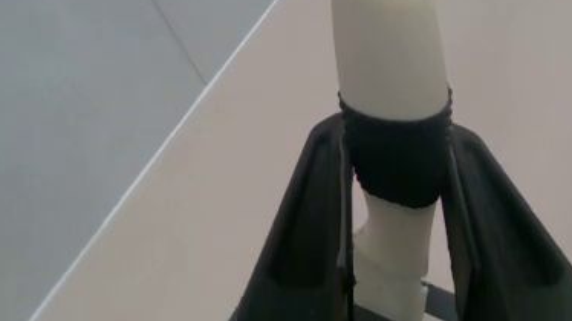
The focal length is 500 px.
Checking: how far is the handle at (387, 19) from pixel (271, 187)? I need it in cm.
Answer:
43.3 cm.
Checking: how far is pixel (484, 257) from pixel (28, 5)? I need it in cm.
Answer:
46.5 cm.
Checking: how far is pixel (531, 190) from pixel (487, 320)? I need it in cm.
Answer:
38.7 cm.
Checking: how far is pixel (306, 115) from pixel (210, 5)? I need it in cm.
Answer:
18.9 cm.
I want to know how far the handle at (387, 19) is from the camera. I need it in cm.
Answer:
7.7 cm.
